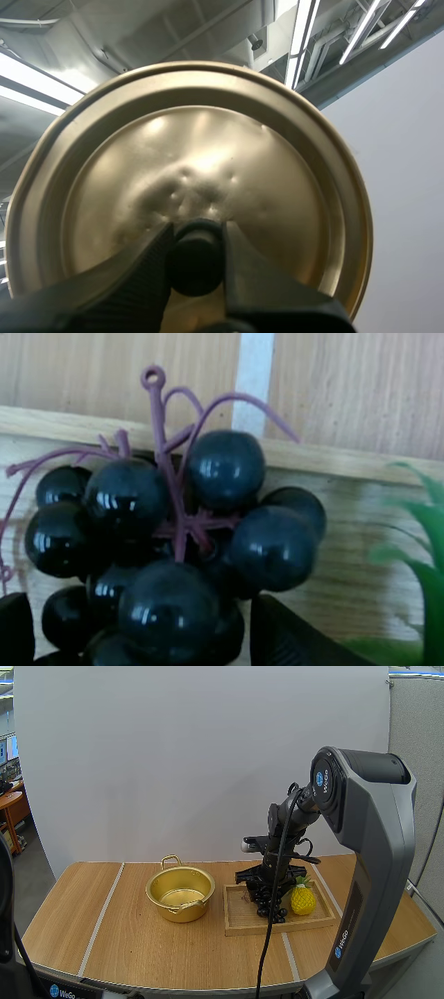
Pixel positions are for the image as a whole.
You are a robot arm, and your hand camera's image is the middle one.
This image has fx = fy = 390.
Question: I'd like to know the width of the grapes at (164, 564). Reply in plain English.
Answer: Just about 21 millimeters.

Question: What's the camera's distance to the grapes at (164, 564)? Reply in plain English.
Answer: About 84 millimeters.

